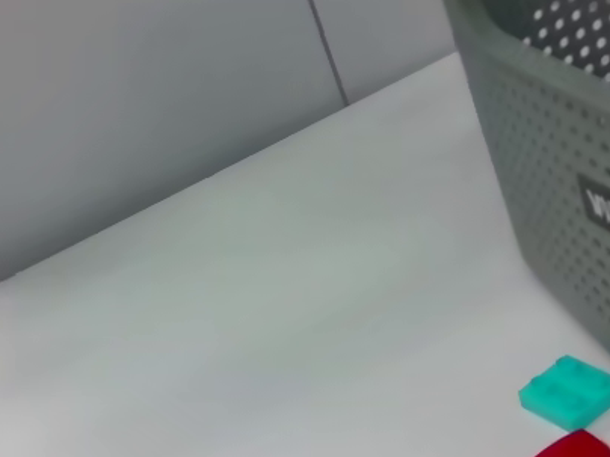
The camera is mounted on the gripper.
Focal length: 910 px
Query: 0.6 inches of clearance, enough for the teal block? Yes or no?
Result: no
